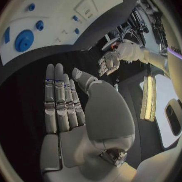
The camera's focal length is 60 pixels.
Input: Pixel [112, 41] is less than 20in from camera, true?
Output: Nope
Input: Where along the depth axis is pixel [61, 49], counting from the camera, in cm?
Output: 28.7cm
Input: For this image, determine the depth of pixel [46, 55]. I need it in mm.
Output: 214mm
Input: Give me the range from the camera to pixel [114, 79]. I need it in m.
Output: 2.739m
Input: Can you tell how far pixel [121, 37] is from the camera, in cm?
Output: 99.1cm
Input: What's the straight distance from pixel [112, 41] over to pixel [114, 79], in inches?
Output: 68.2in
